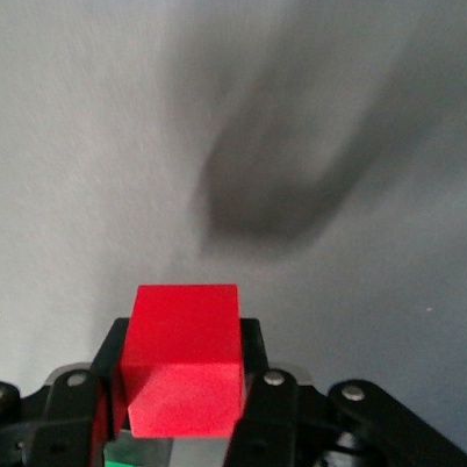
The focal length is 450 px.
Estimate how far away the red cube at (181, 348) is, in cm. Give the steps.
Physical size ≈ 4.5 cm
Opposite edges: (181, 285), (183, 436)
Size in pixels = √((183 − 181)² + (436 − 285)²) = 151 px
Distance from the camera = focal length × physical size ÷ size in pixels = 450 × 4.5 ÷ 151 = 13.4 cm
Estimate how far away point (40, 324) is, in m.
0.235
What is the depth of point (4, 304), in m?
0.230
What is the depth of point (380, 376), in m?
0.225
